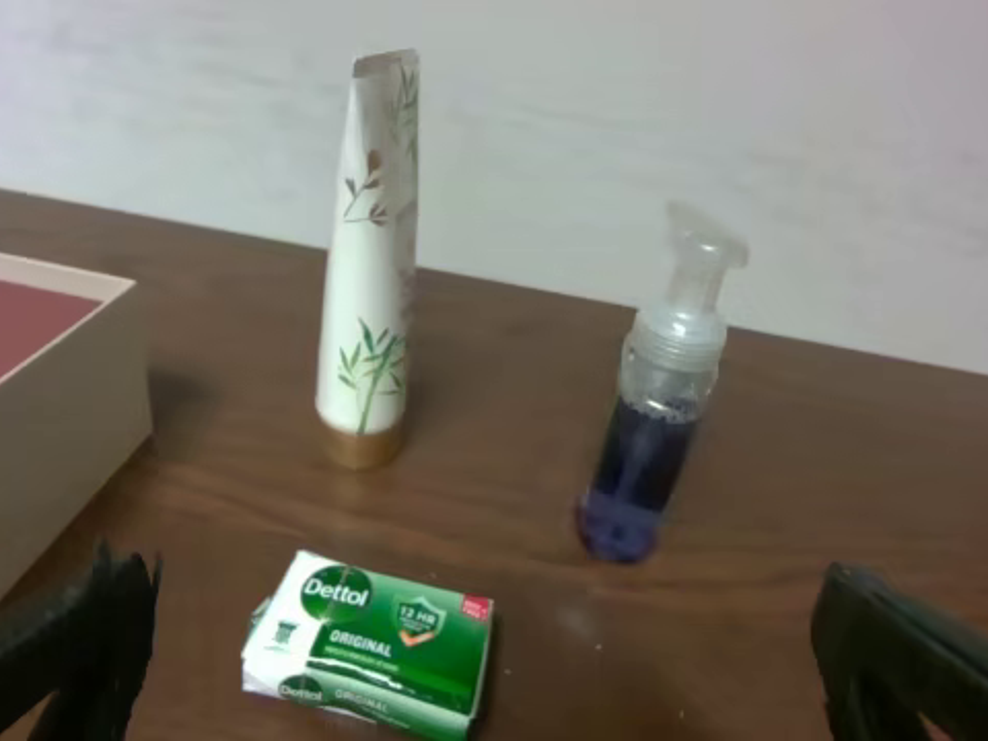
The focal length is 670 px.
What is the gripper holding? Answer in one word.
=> Nothing
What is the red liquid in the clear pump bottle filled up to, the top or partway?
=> Partway, but the liquid is dark purple-blue.
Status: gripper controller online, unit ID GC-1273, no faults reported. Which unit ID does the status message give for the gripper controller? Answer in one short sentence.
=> The gripper controller's unit ID is GC-1273.
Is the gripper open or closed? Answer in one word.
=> Open
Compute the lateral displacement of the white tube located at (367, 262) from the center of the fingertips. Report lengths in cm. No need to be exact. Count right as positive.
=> -5
